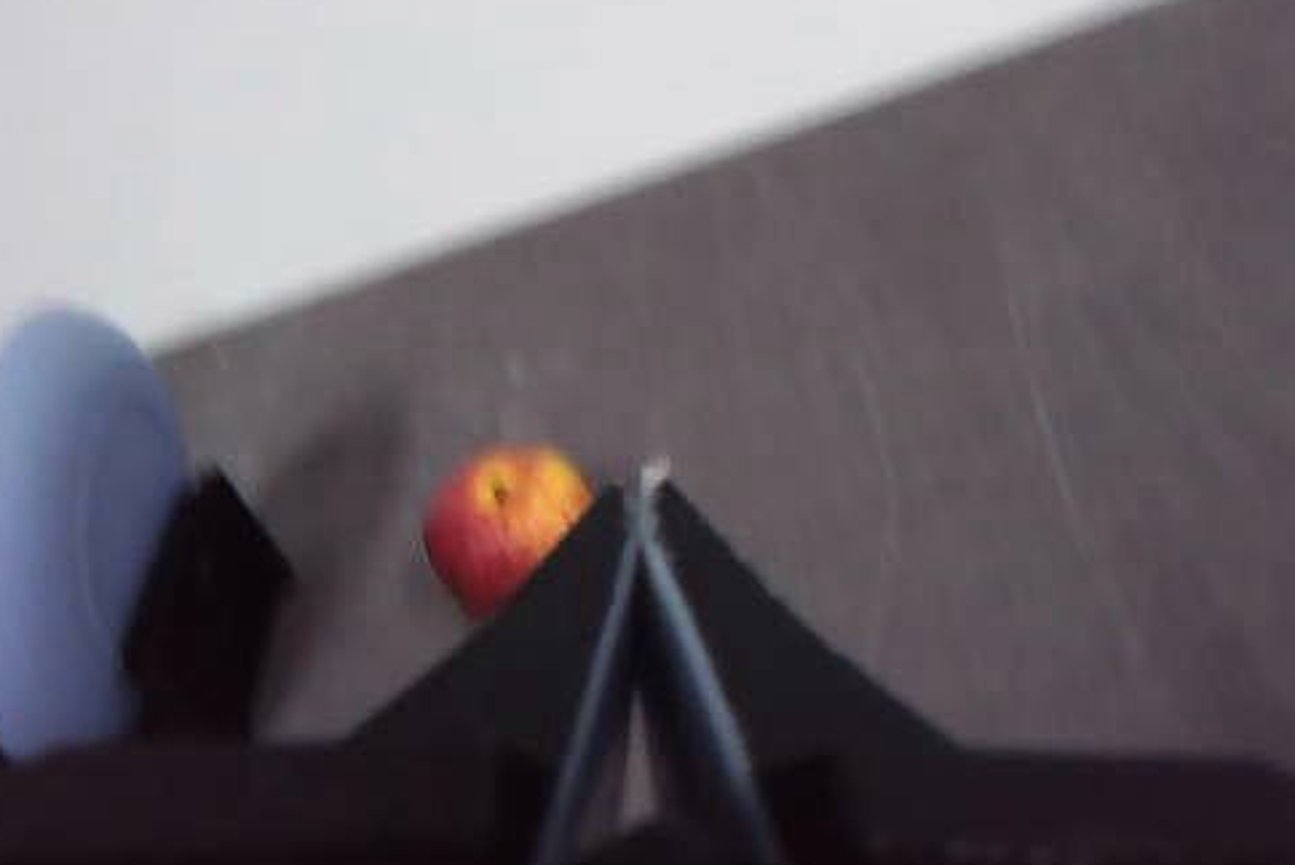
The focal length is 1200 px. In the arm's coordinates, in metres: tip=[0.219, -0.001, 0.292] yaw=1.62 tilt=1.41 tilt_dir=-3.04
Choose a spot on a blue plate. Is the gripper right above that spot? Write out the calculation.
Blue plate: at (65, 510)
Spot straight below the gripper: below the image
Gap right in the image ≈ -0.265 m
Gap up in the image ≈ 0.237 m
Image right, in the arm's axes = (cos(yaw), sin(yaw)) = (cos(1.62), sin(1.62)) = (-0.049, 0.999)
Image up, in the arm's axes = (-sin(yaw), cos(yaw)) = (-0.999, -0.049)
Move = gap right × image right + gap up × image up = -0.265 × (-0.049, 0.999) + 0.237 × (-0.999, -0.049) = (-0.224, -0.276) m
Target = tip + move = (0.219, -0.001) + (-0.224, -0.276) = (-0.005, -0.277) m
Distance to move = √((-0.224)² + (-0.276)²) = 0.355 m
Lined up (within 0.02 m)? 0.355 ≥ 0.02, so no
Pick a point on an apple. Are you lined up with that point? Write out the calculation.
Apple: at (504, 520)
Spot straight below the gripper: below the image
Gap right in the image ≈ -0.126 m
Gap up in the image ≈ 0.270 m
Image right, in the arm's axes = (cos(yaw), sin(yaw)) = (cos(1.62), sin(1.62)) = (-0.049, 0.999)
Image up, in the arm's axes = (-sin(yaw), cos(yaw)) = (-0.999, -0.049)
Move = gap right × image right + gap up × image up = -0.126 × (-0.049, 0.999) + 0.270 × (-0.999, -0.049) = (-0.264, -0.139) m
Target = tip + move = (0.219, -0.001) + (-0.264, -0.139) = (-0.045, -0.140) m
Distance to move = √((-0.264)² + (-0.139)²) = 0.298 m
Lined up (within 0.02 m)? 0.298 ≥ 0.02, so no
